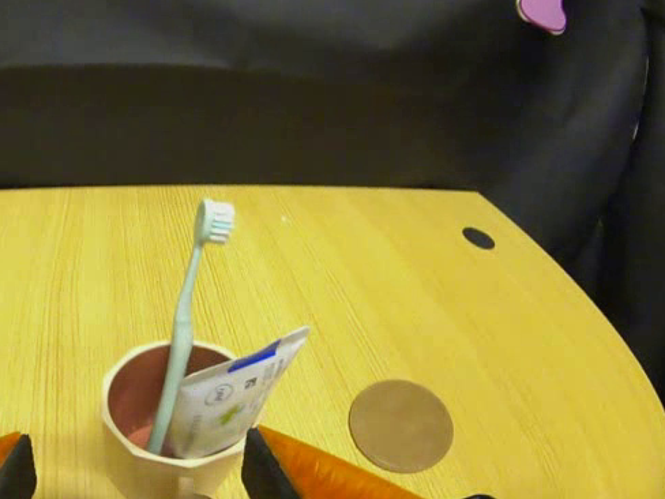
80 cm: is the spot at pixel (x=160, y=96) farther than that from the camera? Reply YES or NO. NO
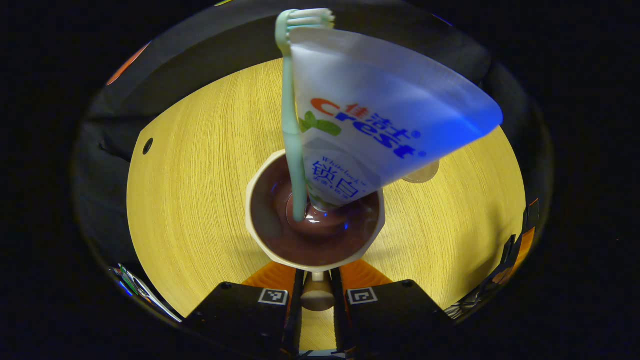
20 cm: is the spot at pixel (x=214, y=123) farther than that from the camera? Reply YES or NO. YES
